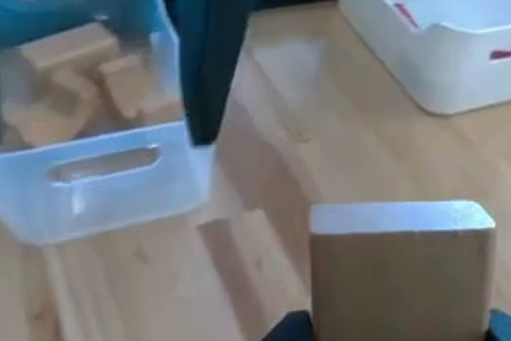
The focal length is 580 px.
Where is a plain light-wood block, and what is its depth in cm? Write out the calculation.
Location: (80, 48)
Opposite edges: (30, 64), (116, 37)
Size in the image = √((116 − 30)² + (64 − 37)²) = 90 px
True size ≈ 6.2 cm
Distance from the camera = focal length × true size ÷ size in the image = 580 × 6.2 ÷ 90 = 40.0 cm
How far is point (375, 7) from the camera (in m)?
0.471
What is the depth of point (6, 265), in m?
0.327
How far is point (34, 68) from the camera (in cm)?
38.8
